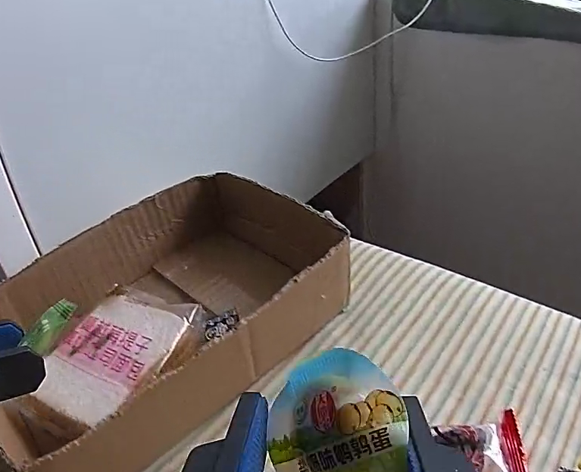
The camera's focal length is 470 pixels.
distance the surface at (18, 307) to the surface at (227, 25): 0.364 m
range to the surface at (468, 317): 0.321 m
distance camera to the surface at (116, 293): 0.315 m
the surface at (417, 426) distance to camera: 0.097 m
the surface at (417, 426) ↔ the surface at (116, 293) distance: 0.267 m
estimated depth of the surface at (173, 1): 0.420 m
